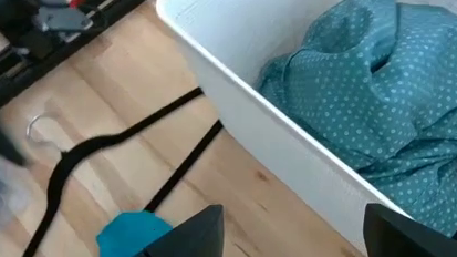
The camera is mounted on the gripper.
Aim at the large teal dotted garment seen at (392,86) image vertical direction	up
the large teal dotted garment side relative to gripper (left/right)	right
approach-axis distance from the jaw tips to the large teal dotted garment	179 mm
